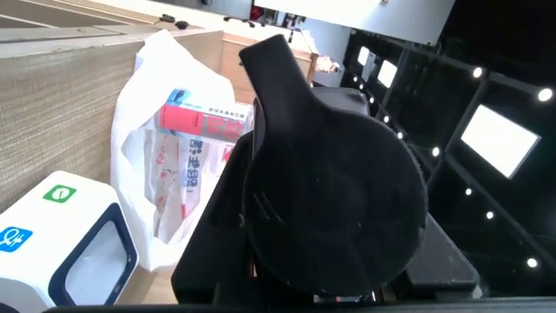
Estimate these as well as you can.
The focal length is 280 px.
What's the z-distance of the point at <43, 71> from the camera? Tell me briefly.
The camera sees the point at <43, 71> at a depth of 8.5 inches.
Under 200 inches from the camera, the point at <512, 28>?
Yep.
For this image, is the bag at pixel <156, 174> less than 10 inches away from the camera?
Nope.
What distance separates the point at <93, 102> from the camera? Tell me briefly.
The point at <93, 102> is at a depth of 11.1 inches.
